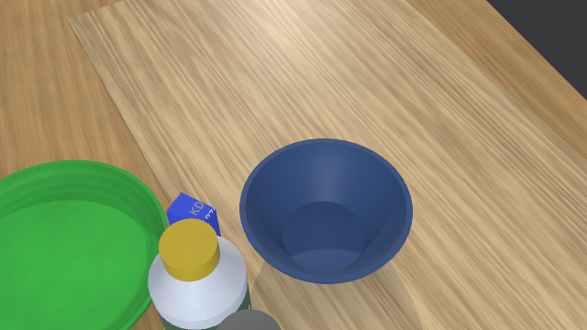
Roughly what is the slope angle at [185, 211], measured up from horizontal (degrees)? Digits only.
0

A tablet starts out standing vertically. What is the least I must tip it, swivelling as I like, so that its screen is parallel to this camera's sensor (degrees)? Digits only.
52

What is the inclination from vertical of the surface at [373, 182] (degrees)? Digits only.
31

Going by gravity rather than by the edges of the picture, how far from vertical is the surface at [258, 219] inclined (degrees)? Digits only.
31

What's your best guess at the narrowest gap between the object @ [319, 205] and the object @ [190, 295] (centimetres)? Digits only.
1.7

